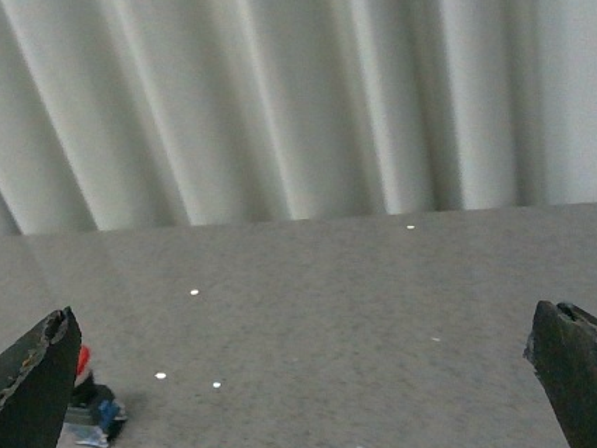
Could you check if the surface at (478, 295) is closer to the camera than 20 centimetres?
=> No
